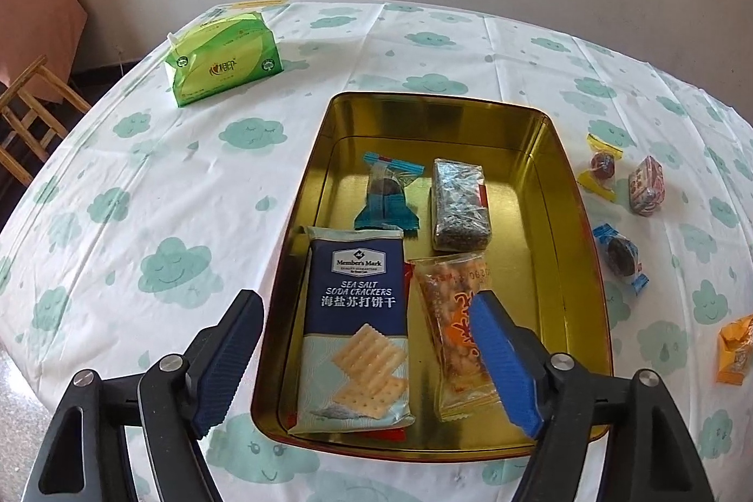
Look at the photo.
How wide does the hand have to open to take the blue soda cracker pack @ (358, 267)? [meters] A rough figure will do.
My estimate is 0.05 meters.

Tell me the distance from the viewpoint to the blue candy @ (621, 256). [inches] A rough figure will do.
8 inches or so.

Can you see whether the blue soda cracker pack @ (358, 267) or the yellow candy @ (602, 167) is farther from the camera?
The yellow candy is further away.

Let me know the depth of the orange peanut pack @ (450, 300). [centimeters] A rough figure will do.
Maybe 18 centimeters.

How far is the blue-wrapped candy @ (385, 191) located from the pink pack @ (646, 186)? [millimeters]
234 millimeters or so.

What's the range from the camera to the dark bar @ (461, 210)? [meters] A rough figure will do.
Close to 0.21 meters.

